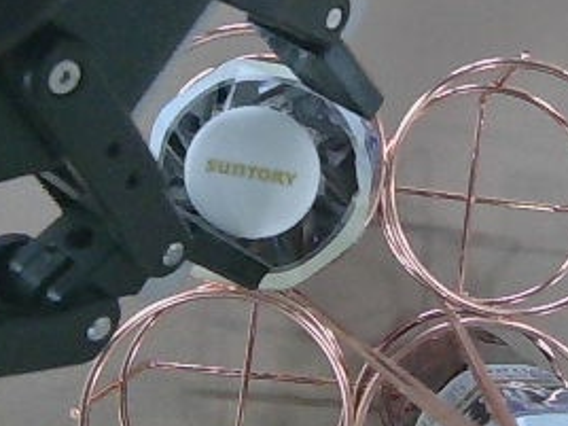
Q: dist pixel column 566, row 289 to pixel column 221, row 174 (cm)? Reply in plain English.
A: The distance of pixel column 566, row 289 from pixel column 221, row 174 is about 27.7 centimeters.
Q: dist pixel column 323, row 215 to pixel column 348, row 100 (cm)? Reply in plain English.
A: The distance of pixel column 323, row 215 from pixel column 348, row 100 is about 3.2 centimeters.
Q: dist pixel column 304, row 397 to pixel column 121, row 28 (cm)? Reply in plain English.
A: The distance of pixel column 304, row 397 from pixel column 121, row 28 is about 32.1 centimeters.
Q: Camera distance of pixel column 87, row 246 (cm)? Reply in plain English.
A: In camera coordinates, pixel column 87, row 246 has a depth of 17.7 centimeters.
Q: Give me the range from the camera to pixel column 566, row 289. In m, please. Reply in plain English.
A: The depth of pixel column 566, row 289 is 0.457 meters.
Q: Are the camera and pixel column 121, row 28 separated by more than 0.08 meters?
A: yes
